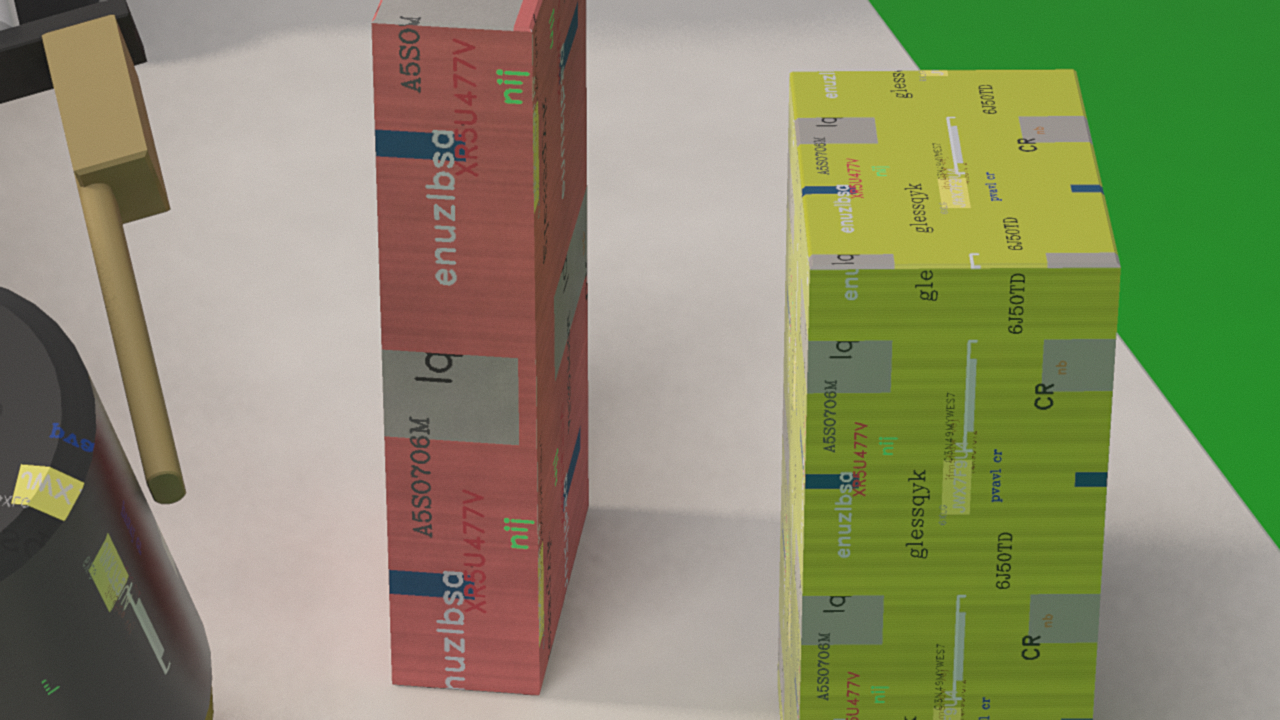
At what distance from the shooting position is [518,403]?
1.08m

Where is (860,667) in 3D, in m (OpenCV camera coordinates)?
(0.049, 0.069, 1.015)

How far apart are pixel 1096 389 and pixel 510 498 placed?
0.585ft

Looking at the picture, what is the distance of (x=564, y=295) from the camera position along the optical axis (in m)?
1.12

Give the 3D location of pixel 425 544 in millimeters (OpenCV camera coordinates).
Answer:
(-53, 45, 1109)

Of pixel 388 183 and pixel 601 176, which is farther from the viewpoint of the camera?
pixel 601 176

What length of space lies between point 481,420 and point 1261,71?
6.211 ft

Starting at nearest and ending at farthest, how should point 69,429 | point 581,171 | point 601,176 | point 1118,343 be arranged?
point 69,429
point 581,171
point 1118,343
point 601,176

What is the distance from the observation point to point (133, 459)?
4.024ft

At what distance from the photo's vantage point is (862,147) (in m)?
1.01

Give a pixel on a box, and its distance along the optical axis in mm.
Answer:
(481, 331), 1077 mm

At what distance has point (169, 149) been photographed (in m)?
1.39

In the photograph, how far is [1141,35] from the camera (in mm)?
2966

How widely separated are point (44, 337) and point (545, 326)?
17.3 cm

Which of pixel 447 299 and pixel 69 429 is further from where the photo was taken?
pixel 447 299

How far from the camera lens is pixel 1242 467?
8.172 ft

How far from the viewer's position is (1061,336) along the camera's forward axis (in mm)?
974

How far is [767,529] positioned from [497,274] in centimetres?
15.8
